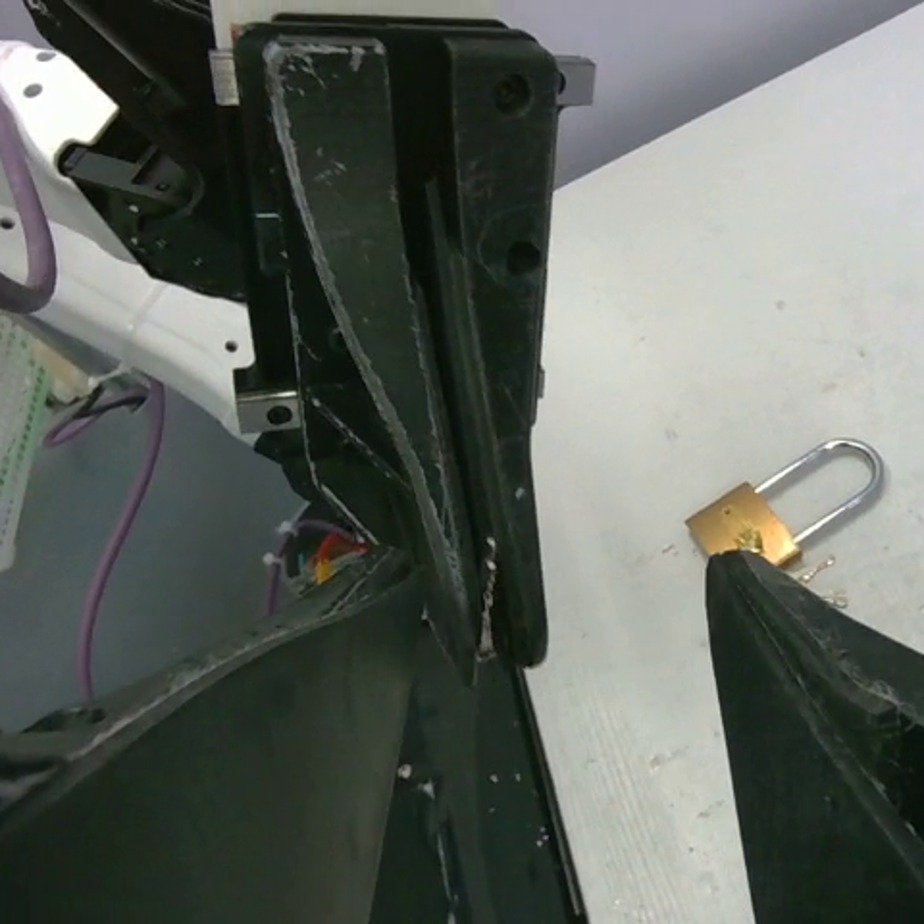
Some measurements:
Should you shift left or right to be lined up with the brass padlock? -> Right.
